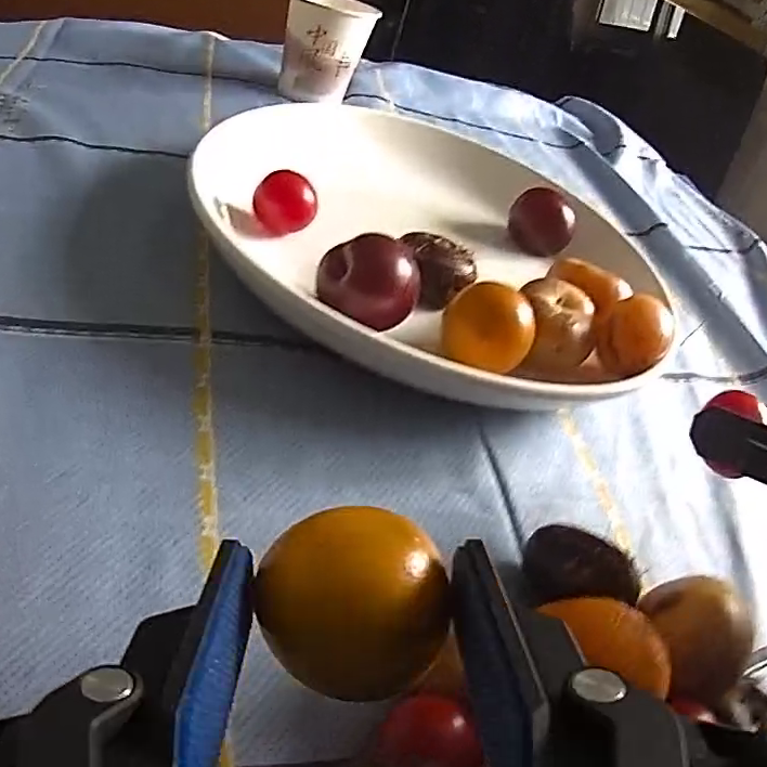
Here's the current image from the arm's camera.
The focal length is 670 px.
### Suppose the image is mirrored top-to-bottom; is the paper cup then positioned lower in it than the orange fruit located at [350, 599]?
yes

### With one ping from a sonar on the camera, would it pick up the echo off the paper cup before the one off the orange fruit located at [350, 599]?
no

